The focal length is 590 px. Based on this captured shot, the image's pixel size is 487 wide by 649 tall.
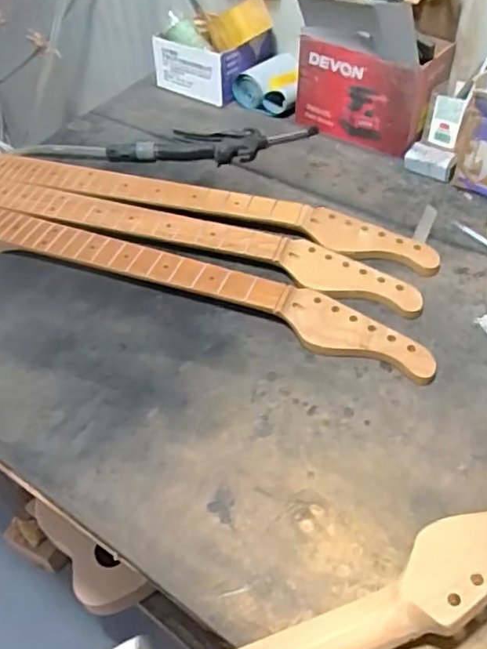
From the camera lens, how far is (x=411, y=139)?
0.876 meters

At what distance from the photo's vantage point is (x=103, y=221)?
0.778 meters

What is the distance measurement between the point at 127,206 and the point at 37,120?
991 mm

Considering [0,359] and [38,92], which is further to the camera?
[38,92]

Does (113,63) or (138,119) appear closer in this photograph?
(138,119)

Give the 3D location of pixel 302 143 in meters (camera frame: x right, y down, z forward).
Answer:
(0.092, -0.284, 0.909)

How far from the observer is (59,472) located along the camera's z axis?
576 millimetres

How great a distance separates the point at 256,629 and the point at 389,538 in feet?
0.449

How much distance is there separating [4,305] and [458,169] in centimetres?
62.5

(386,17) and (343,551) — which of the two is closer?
(343,551)

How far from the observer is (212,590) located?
19.81 inches

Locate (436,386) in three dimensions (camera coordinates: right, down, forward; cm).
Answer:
(20.4, 6.6, 62.1)

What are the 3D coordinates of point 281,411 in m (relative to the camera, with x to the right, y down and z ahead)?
(0.040, 0.089, 0.613)

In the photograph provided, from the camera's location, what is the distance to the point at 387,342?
644 mm

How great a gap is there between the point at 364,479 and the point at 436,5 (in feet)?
2.181

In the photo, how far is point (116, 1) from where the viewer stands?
115.1 centimetres

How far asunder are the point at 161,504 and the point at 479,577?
0.274 m

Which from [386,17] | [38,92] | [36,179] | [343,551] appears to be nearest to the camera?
[343,551]

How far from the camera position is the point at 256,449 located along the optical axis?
58.8 centimetres

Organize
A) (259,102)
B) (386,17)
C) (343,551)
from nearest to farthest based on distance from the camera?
(343,551) → (386,17) → (259,102)

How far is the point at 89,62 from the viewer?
4.495ft

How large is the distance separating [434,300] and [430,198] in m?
0.196

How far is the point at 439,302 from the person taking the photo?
0.696 metres
